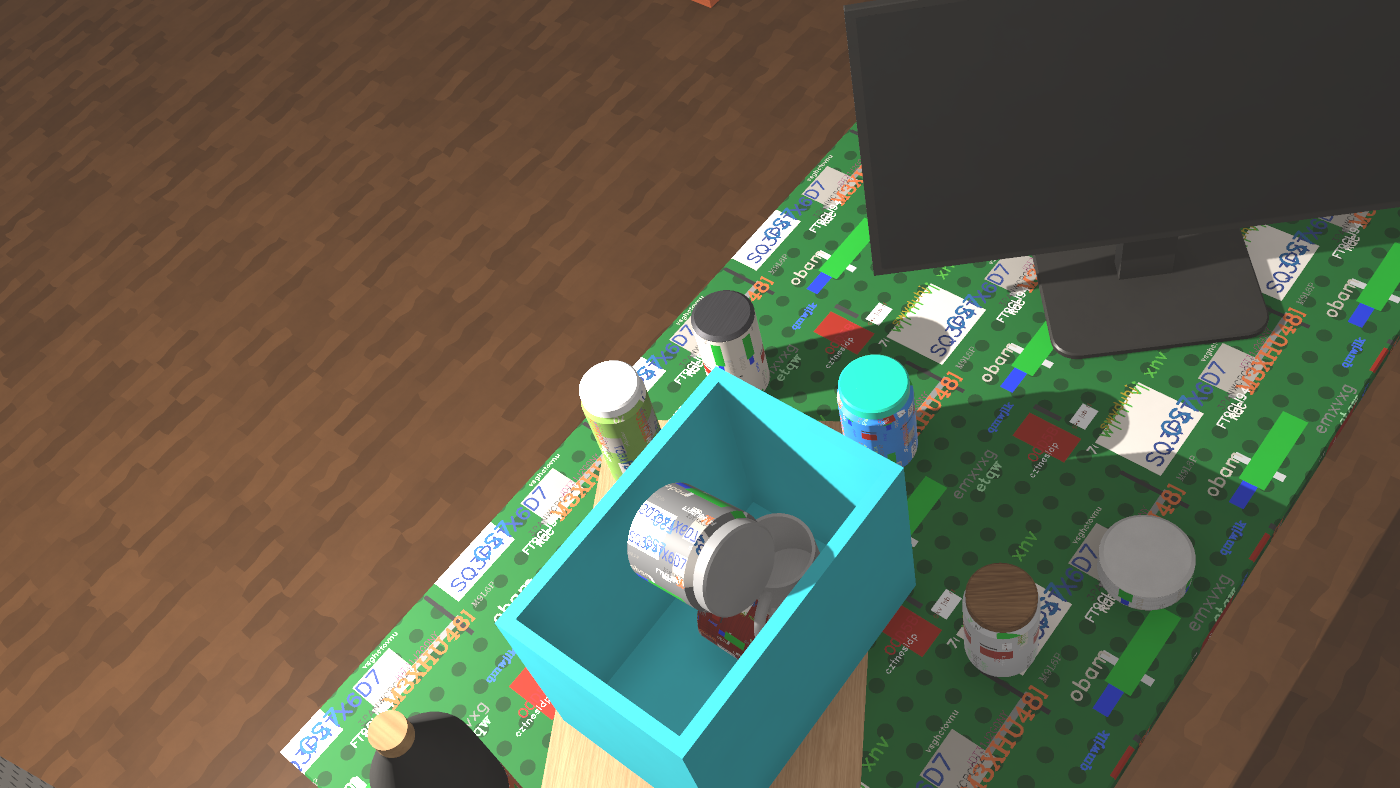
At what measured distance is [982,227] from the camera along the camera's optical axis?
1359 mm

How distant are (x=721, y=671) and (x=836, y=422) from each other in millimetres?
297

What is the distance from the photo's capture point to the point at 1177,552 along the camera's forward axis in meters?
1.237

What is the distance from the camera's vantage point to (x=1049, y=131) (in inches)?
49.28

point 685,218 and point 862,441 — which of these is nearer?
point 862,441

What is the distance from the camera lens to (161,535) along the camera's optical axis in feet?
8.735

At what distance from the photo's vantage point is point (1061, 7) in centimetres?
113.4

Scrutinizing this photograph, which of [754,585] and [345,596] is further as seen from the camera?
[345,596]

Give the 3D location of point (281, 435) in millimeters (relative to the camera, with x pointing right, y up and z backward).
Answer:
(-850, -84, -2750)

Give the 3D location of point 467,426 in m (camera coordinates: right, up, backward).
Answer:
(-0.460, -0.064, -2.680)

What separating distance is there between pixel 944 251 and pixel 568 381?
55.61 inches

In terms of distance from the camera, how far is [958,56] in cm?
117.5

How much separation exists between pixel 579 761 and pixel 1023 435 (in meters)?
0.545

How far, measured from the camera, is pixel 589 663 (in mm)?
1250

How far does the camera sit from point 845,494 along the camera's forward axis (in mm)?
1212

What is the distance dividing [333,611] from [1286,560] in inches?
65.62

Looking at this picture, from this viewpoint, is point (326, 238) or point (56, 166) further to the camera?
point (56, 166)
